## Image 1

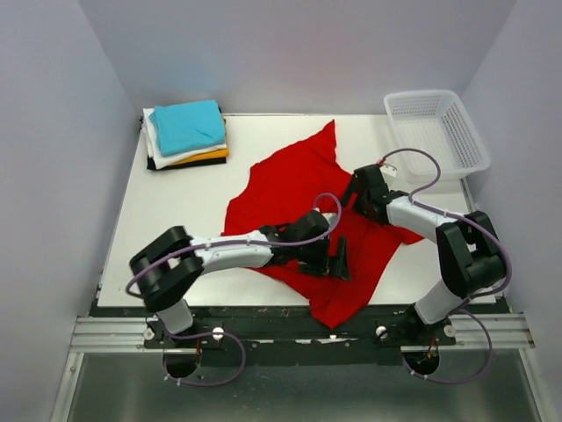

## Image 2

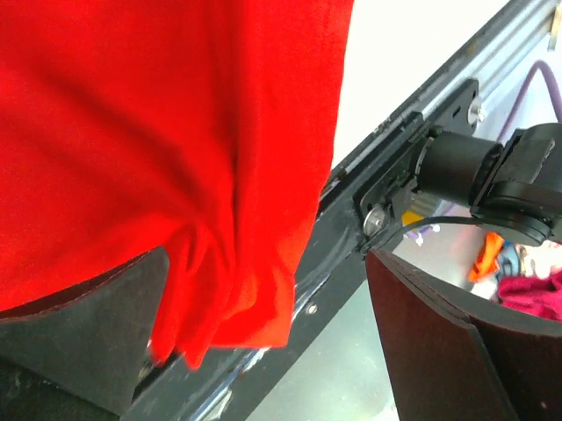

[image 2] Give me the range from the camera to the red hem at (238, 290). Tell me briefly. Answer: That's 21.6 cm.
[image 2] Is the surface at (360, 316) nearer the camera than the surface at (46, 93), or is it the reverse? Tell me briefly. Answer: Pretty sure it's the surface at (46, 93).
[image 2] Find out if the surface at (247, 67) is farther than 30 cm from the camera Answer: No.
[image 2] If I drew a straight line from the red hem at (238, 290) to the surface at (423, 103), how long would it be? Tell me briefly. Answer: approx 23.2 cm
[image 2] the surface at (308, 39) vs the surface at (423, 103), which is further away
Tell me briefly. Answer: the surface at (423, 103)
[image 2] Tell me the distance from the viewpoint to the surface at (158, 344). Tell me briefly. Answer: I'd say 19.4 cm.
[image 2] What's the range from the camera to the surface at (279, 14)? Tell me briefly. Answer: Estimated at 17.2 cm.
